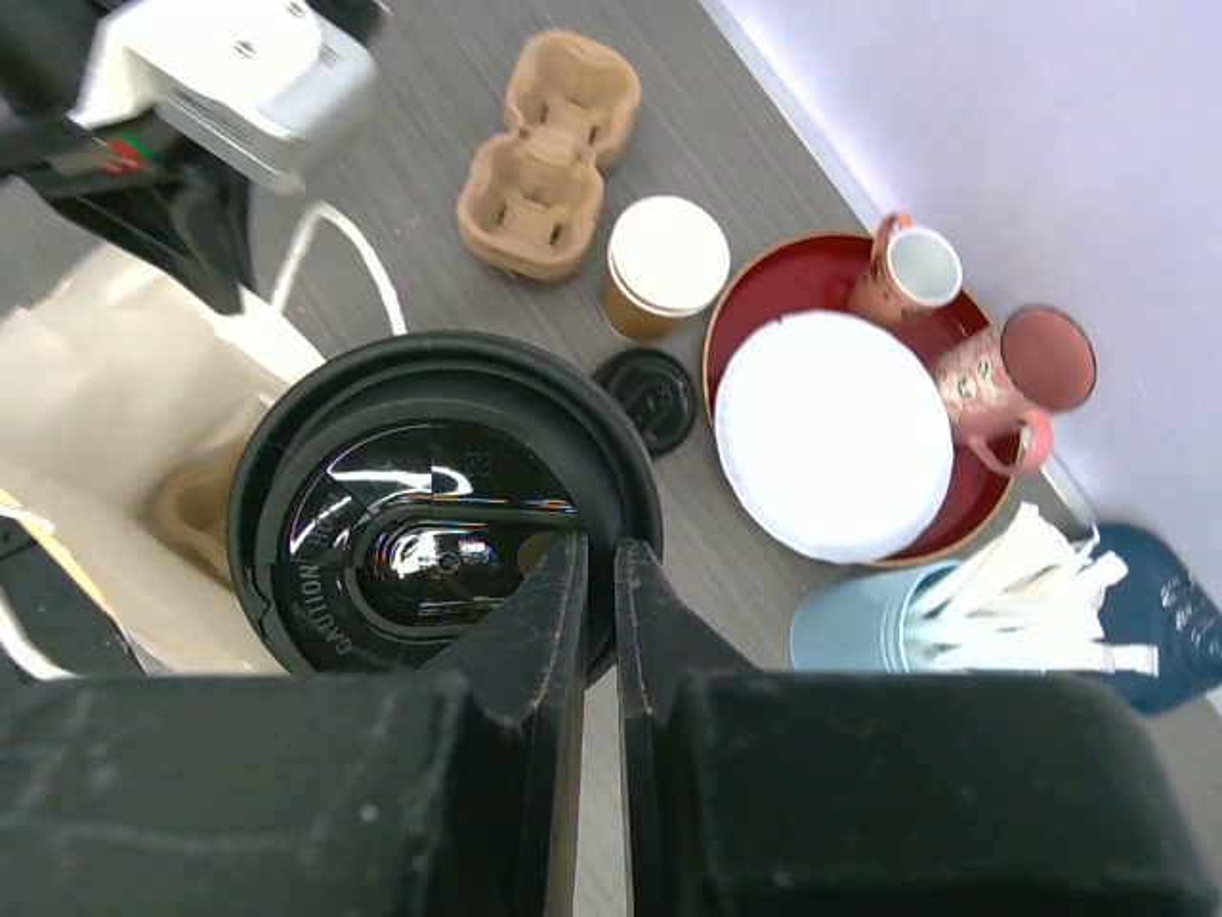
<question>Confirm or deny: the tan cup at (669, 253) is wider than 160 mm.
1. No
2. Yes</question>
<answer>1. No</answer>
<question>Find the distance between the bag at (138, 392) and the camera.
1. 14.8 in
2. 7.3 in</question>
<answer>1. 14.8 in</answer>
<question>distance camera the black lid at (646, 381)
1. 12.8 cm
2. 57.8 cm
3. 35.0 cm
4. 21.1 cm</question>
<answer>2. 57.8 cm</answer>
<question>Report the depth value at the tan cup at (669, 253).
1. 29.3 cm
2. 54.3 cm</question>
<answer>2. 54.3 cm</answer>
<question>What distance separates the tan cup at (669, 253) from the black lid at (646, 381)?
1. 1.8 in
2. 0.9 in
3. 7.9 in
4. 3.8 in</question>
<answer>4. 3.8 in</answer>
